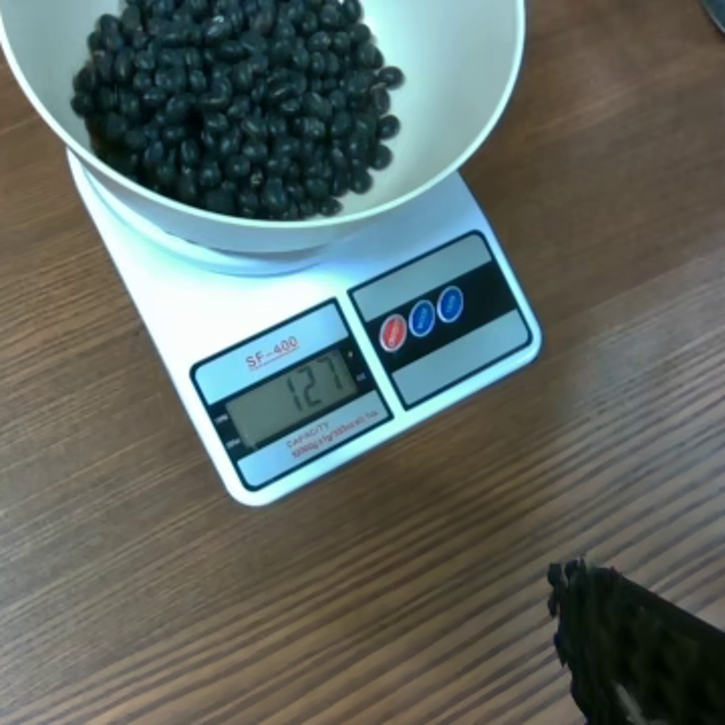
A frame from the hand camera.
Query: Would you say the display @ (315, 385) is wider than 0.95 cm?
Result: yes
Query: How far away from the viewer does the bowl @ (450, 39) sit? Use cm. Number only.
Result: 24.6
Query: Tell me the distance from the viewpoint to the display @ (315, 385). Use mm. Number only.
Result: 267
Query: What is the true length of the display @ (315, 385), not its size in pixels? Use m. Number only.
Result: 0.052
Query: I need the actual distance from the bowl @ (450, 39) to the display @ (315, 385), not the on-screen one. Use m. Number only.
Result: 0.142
